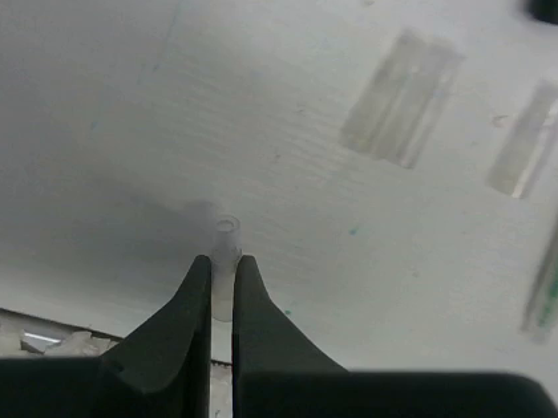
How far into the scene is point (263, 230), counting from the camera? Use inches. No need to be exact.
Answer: roughly 6 in
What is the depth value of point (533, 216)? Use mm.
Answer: roughly 179 mm
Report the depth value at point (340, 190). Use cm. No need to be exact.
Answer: roughly 16 cm
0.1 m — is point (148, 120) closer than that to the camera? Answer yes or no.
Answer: no
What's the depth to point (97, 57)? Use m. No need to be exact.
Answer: roughly 0.12 m
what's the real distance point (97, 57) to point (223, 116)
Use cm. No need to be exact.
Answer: roughly 3 cm
